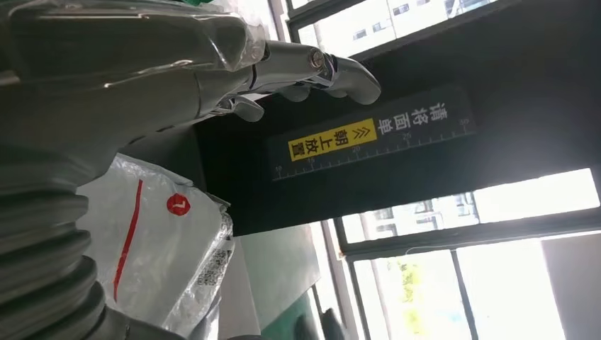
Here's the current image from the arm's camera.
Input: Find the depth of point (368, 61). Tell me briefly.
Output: In this image, the depth of point (368, 61) is roughly 31 cm.
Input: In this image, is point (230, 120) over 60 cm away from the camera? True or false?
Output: False.
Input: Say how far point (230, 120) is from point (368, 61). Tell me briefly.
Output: The distance separating point (230, 120) and point (368, 61) is roughly 17 cm.
